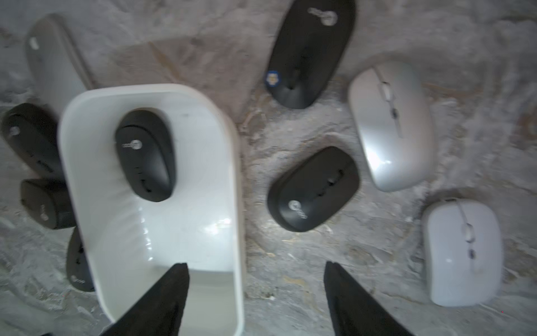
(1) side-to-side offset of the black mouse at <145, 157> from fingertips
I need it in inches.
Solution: left: 4.7 inches
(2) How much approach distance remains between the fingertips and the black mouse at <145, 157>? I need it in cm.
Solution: 11.7 centimeters
